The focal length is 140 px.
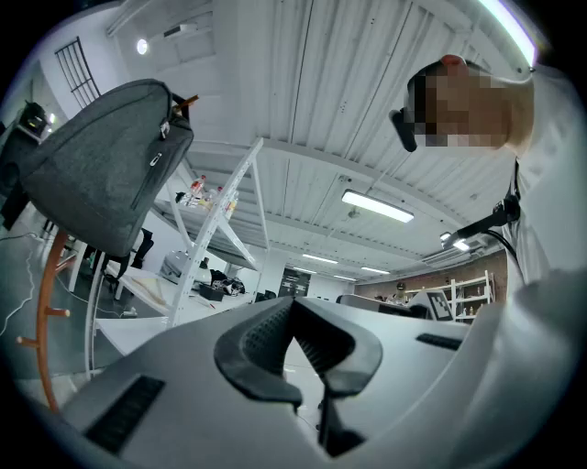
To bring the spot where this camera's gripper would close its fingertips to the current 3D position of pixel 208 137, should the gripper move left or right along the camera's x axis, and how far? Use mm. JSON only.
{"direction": "left", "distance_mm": 1265}

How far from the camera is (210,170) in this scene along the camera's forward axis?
884mm

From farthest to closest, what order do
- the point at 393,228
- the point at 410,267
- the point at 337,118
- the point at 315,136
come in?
the point at 410,267, the point at 393,228, the point at 315,136, the point at 337,118

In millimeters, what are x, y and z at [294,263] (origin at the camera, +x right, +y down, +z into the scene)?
(70, 1055, 4790)

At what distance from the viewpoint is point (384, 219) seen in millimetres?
2425

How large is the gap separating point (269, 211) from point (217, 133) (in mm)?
1960

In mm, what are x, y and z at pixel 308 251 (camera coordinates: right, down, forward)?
(523, 601, 4552)

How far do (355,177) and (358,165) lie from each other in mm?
155

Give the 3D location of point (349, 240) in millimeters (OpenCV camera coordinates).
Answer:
(1410, 175, 3279)

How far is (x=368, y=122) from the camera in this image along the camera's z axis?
110.8cm

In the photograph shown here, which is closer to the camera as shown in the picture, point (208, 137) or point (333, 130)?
point (333, 130)

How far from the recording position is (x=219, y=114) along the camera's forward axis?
4.265ft

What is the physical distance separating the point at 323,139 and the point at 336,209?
138.8 centimetres

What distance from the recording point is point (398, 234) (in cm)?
273.0

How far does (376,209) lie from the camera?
179.2 centimetres

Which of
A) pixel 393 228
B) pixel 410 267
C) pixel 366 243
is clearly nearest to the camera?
pixel 393 228

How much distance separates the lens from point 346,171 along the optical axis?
1.571 metres

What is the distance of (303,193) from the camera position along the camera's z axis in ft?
7.882

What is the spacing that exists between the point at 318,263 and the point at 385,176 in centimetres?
372.6

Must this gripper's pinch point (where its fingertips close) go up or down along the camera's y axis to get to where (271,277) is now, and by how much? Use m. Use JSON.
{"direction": "down", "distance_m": 1.383}

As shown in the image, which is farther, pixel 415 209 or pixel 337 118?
pixel 415 209

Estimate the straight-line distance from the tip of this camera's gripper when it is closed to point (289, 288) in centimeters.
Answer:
491.4

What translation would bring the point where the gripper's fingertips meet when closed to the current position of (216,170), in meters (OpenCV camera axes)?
(-0.562, -0.512, 0.778)

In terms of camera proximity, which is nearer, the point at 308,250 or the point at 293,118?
the point at 293,118

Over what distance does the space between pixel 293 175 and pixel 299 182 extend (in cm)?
17.5

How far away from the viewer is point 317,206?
2644 mm

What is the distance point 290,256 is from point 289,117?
3.975 meters
